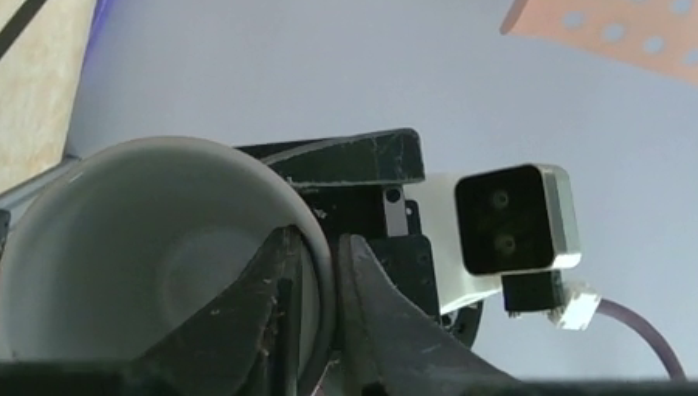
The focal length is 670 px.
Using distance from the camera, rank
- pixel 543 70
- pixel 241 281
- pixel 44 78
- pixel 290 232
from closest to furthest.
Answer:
pixel 241 281, pixel 290 232, pixel 44 78, pixel 543 70

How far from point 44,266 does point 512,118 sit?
0.815 metres

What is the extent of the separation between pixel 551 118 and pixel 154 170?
823 millimetres

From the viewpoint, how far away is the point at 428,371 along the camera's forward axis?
0.247 ft

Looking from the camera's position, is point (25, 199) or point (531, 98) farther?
point (531, 98)

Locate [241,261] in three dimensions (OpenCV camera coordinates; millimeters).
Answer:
(-27, 15, 165)

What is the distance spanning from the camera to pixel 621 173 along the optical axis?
0.924 metres

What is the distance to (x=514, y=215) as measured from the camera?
0.273m

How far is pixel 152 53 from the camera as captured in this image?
85.7cm

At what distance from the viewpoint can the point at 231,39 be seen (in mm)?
855

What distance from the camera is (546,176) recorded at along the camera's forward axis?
0.267 meters

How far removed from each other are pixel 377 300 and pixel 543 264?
18.0 centimetres

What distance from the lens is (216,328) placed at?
0.089m

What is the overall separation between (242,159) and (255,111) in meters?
0.757

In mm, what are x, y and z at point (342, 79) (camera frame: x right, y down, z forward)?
(-11, -156, 875)

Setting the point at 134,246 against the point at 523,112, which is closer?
the point at 134,246

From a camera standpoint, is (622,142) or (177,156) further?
(622,142)

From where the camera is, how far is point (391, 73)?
87.4cm

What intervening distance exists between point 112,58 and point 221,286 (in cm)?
77.2

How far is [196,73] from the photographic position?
867 millimetres

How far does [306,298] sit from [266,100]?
30.29 inches

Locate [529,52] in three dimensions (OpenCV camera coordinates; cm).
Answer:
(23.3, -19.0, 87.2)

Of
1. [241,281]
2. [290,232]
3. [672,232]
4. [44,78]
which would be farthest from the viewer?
[672,232]
